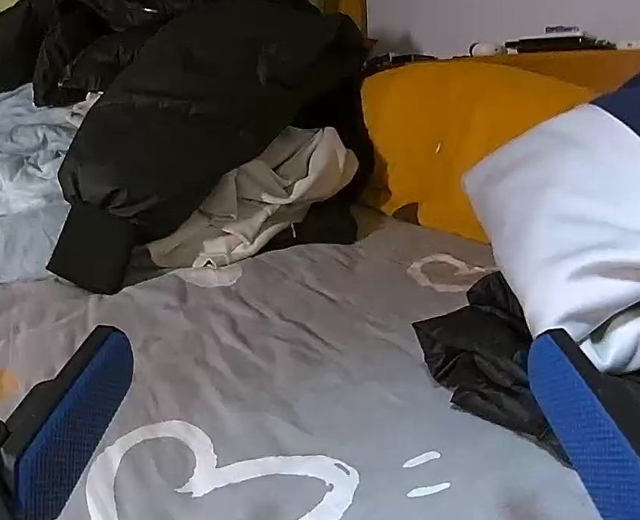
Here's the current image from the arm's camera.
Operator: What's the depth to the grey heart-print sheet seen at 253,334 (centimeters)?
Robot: 37.8 centimetres
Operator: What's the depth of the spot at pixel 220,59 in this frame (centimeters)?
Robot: 56.3 centimetres
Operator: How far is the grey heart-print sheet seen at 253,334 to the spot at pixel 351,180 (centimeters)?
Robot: 43.9 centimetres
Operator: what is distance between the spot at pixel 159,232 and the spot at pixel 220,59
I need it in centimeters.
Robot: 24.4 centimetres
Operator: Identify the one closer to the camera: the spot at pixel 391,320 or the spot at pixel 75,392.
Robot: the spot at pixel 75,392
